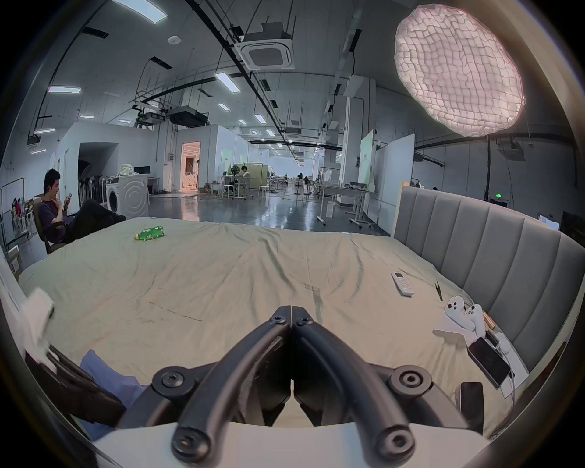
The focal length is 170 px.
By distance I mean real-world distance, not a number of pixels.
distance between point (x=182, y=152) and point (x=326, y=157)	639 centimeters
closer one (point (x=326, y=157), point (x=363, y=298))	Point (x=363, y=298)
closer one (point (x=374, y=144), point (x=182, y=152))	Point (x=374, y=144)
point (x=433, y=206) distance from viewpoint	66 centimeters
farther from camera (point (x=235, y=280) vs point (x=284, y=162))	Point (x=284, y=162)
real distance point (x=433, y=206) to point (x=235, y=280)	92 centimeters
Distance (point (x=284, y=162), point (x=363, y=298))	737 centimeters
